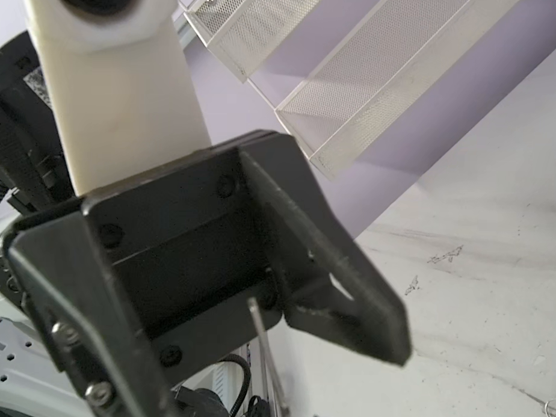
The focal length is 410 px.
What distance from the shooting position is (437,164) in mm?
624

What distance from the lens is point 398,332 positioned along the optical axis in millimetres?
96

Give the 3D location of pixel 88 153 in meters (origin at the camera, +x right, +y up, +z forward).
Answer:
(-0.059, 0.016, 0.131)

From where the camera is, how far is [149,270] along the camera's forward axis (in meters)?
0.141

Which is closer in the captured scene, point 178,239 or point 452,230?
point 178,239

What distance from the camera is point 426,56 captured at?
46.8cm

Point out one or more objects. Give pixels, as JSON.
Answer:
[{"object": "thin silver key", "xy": [268, 363]}]

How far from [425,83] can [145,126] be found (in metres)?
0.448

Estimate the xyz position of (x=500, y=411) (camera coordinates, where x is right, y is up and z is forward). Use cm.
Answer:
(18.8, -16.0, 33.0)

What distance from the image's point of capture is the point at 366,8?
0.576 metres

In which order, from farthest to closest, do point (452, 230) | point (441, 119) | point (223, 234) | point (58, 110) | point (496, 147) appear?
1. point (441, 119)
2. point (496, 147)
3. point (452, 230)
4. point (223, 234)
5. point (58, 110)

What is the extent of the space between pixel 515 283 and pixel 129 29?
1.353 ft

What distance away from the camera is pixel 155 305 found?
0.474ft

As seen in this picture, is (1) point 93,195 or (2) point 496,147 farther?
(2) point 496,147

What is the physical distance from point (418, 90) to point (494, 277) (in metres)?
0.231

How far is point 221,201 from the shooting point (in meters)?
0.143

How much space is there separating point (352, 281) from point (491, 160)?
52.1 cm

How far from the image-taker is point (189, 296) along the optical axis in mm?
149
